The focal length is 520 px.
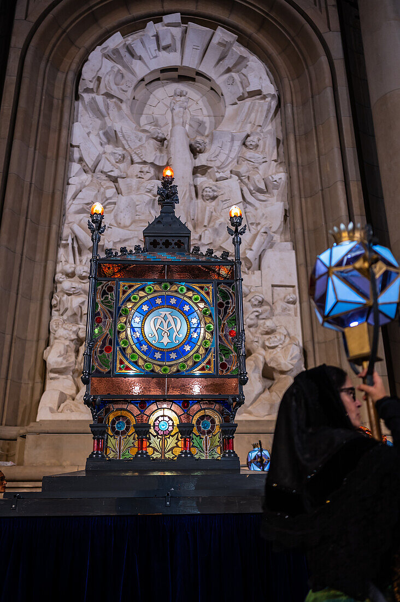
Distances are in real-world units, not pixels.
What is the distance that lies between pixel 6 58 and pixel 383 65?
5541mm

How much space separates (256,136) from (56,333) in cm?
440

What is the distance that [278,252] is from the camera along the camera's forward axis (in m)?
7.64

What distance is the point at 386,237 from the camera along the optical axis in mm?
7836

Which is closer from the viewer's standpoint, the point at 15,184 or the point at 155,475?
the point at 155,475

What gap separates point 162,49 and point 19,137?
2.97m

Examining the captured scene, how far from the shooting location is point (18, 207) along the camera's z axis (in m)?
7.32

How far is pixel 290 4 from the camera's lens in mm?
8570

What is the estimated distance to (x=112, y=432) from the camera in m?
4.23

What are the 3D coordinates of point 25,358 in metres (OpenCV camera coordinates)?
(-2.29, 0.76, 6.86)

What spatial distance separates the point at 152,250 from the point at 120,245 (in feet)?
9.05

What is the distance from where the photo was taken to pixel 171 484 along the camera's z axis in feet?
11.3

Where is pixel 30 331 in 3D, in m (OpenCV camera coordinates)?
(-2.27, 0.41, 6.99)

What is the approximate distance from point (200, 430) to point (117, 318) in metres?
1.18

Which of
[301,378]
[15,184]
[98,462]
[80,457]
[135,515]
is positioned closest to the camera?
[301,378]

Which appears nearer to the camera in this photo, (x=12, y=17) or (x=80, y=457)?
(x=80, y=457)

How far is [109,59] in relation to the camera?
8.62 meters

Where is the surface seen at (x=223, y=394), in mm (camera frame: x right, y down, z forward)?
(195, 768, 4270)

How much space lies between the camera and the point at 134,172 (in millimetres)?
8039

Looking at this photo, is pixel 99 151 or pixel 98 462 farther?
pixel 99 151

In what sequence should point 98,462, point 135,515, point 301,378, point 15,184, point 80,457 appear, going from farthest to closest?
point 15,184 → point 80,457 → point 98,462 → point 135,515 → point 301,378

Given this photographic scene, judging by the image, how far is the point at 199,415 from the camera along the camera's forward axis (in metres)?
4.31

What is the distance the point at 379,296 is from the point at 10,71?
24.8 feet
